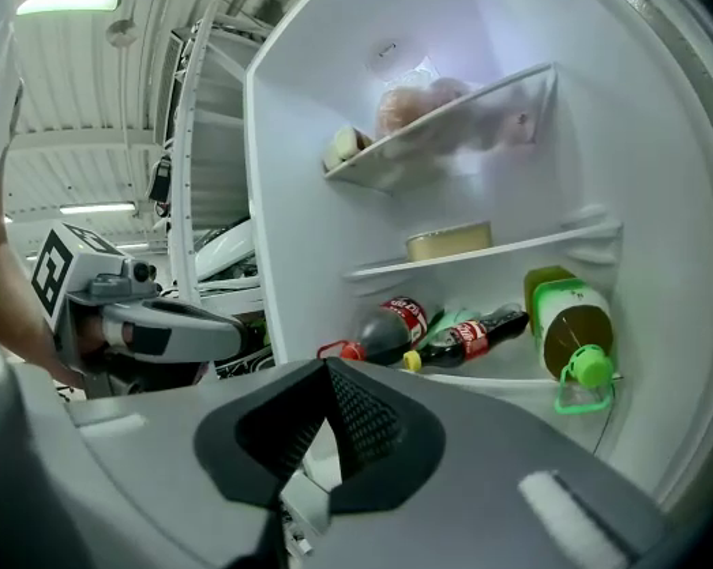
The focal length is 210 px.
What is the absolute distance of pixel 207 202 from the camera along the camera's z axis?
687mm

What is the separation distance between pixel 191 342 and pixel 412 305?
354 mm

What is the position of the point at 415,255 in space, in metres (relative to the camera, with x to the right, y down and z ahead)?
(0.107, -0.052, 0.371)

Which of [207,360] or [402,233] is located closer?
[207,360]

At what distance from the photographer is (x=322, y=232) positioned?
13.90 inches

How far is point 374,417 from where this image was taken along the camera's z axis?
73 millimetres

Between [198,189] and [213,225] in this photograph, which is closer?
[198,189]

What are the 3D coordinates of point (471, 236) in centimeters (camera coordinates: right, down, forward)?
(20.0, -8.0, 33.4)

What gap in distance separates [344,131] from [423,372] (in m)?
0.41

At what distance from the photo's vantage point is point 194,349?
10.6 cm

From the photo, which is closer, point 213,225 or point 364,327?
point 364,327

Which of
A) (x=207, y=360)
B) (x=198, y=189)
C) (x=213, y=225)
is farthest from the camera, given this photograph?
(x=213, y=225)

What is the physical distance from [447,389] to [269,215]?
0.30m

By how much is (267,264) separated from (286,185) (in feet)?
0.46

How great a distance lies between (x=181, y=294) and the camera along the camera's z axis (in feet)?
0.81

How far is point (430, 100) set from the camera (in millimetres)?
219

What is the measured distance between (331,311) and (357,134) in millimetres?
311

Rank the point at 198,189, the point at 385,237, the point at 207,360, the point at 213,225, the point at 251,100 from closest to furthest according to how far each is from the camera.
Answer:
1. the point at 207,360
2. the point at 251,100
3. the point at 385,237
4. the point at 198,189
5. the point at 213,225

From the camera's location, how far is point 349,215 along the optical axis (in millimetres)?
411

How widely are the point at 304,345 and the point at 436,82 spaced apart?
0.44m

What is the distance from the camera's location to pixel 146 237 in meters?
2.56

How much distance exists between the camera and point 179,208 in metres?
0.24

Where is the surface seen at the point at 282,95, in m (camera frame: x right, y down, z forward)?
(-0.137, -0.375, 0.294)
